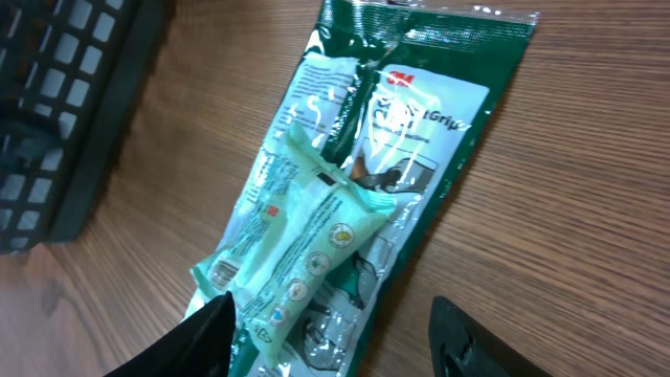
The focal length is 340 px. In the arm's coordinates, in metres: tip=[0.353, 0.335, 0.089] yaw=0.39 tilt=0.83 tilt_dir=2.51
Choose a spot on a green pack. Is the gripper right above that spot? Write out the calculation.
Green pack: pixel (405, 69)
Going straight down, the gripper lands at: (425, 296)
Error right in the picture ≈ 0.002 m
Error up in the picture ≈ 0.125 m
Picture right, in the arm's axes = (cos(yaw), sin(yaw)) = (cos(0.39), sin(0.39)) = (0.925, 0.380)
Picture up, in the arm's axes = (-sin(yaw), cos(yaw)) = (-0.380, 0.925)
Move = error right × picture right + error up × picture up = 0.002 × (0.925, 0.380) + 0.125 × (-0.380, 0.925) = (-0.046, 0.116) m
Target = tip + move = (0.353, 0.335) + (-0.046, 0.116) = (0.307, 0.451) m
Length of the move = √((-0.046)² + 0.116²) = 0.125 m
Lined up (within 0.02 m)? 0.125 ≥ 0.02, so no
